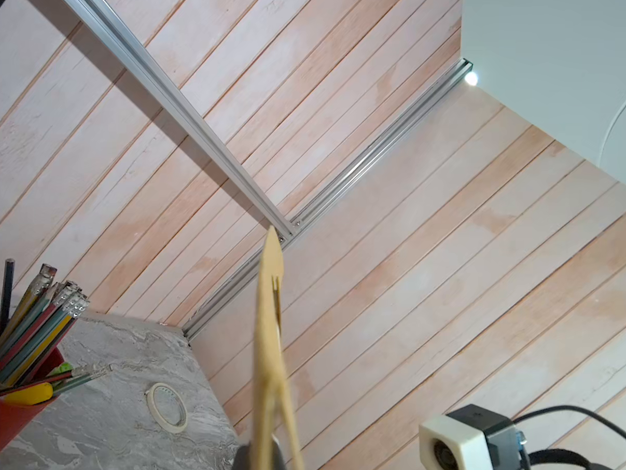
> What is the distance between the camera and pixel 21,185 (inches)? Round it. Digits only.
16
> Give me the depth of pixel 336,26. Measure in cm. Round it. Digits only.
62
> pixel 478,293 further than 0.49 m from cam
Yes
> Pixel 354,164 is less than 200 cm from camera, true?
Yes
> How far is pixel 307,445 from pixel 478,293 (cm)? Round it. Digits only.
48
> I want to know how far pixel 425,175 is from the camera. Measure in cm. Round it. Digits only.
89
